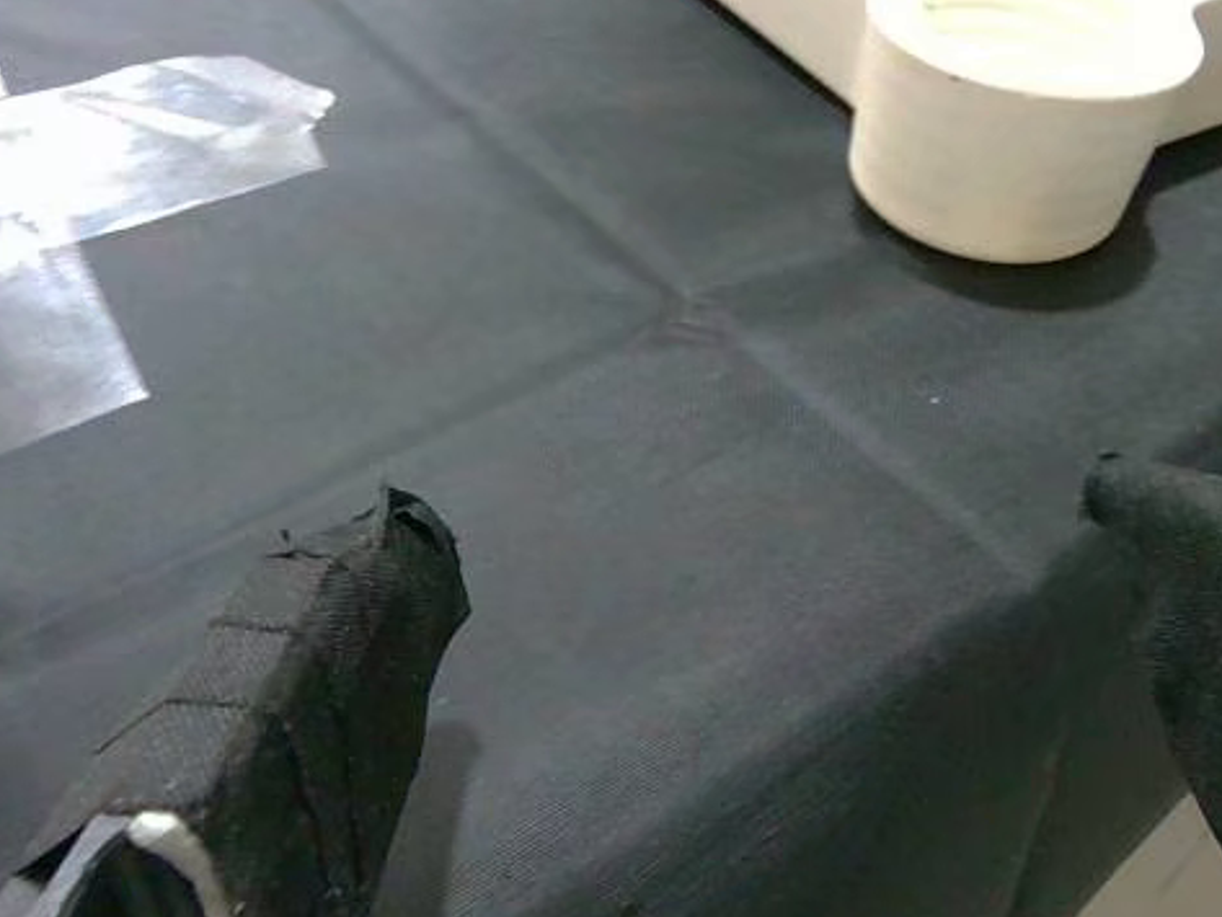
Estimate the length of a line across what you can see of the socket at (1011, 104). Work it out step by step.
Real size ~ 5.8 cm
Opposite edges: (857, 77), (1163, 132)
Size in the image = sqrt((1163 - 857)**2 + (132 - 77)**2) = 311 px
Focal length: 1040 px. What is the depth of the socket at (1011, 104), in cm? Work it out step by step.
Distance from the camera = focal length * real size / size in the image = 1040 * 5.8 / 311 = 19.4 cm
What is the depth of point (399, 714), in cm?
8.7
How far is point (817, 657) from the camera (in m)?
0.15
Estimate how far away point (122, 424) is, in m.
0.17
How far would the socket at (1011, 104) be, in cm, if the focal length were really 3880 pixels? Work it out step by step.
Distance from the camera = focal length * real size / size in the image = 3880 * 5.8 / 311 = 72.4 cm
